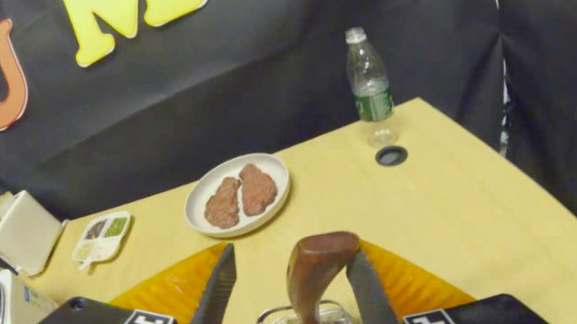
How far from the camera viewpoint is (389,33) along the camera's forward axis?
23.13 inches

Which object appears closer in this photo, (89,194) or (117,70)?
(117,70)

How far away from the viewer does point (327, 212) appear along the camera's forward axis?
15.71 inches

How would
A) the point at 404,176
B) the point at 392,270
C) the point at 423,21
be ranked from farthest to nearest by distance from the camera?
the point at 423,21, the point at 404,176, the point at 392,270

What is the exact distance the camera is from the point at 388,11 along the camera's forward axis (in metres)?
0.560

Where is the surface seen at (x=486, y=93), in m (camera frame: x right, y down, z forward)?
(0.585, -0.214, 0.692)

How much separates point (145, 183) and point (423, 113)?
2.210 feet

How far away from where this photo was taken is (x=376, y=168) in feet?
1.429

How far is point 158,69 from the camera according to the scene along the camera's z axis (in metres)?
0.565

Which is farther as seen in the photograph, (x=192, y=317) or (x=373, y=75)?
(x=373, y=75)

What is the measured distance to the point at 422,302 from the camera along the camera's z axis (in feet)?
0.280

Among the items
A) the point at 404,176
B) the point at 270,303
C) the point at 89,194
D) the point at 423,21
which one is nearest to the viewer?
the point at 270,303

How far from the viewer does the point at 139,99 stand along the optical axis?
1.932 ft

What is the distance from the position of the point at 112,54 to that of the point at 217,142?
0.346 meters

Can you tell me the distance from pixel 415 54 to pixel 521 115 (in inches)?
17.04

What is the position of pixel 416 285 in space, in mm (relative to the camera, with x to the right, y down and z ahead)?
(50, 57, 98)

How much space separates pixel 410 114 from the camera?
51.7 centimetres

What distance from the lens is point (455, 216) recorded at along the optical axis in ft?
0.998

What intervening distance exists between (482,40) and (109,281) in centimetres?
107.6

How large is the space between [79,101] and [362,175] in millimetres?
658

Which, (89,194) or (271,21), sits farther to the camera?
(89,194)

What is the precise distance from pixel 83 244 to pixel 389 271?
2.164 feet

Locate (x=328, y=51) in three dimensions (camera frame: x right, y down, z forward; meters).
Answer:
(0.089, -0.276, 0.598)
